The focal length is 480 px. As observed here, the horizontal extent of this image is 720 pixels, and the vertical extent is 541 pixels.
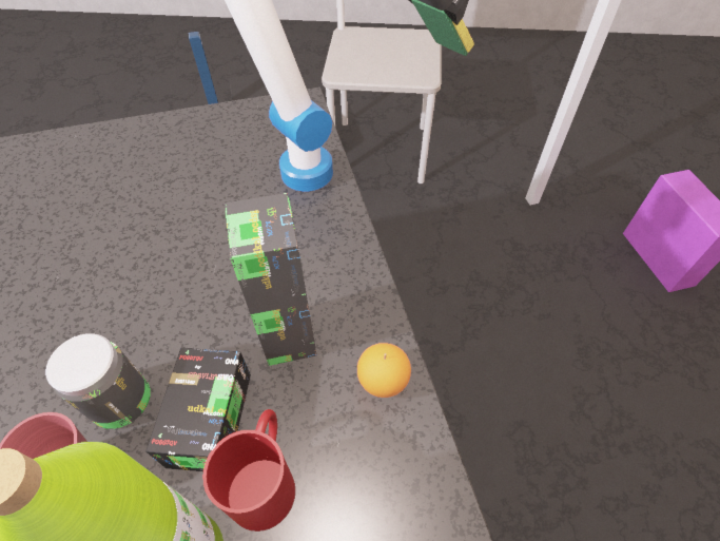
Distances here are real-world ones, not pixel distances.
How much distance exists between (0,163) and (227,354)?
25.39 inches

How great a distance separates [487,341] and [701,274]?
808mm

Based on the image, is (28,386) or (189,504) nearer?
(189,504)

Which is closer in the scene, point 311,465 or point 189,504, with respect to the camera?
point 189,504

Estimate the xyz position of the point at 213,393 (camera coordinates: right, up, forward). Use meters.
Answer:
(-0.163, -0.138, 0.530)

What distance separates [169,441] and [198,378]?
74 millimetres

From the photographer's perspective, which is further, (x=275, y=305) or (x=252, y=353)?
(x=252, y=353)

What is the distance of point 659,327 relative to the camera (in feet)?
5.499

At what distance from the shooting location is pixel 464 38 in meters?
0.826

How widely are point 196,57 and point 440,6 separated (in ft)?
4.319

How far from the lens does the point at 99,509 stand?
0.283 metres

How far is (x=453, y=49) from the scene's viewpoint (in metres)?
0.865

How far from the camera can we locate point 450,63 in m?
2.716

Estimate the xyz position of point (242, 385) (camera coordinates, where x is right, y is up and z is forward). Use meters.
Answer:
(-0.142, -0.140, 0.580)

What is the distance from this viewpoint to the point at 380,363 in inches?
21.92

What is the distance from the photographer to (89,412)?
0.525 m

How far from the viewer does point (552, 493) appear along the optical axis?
4.419ft
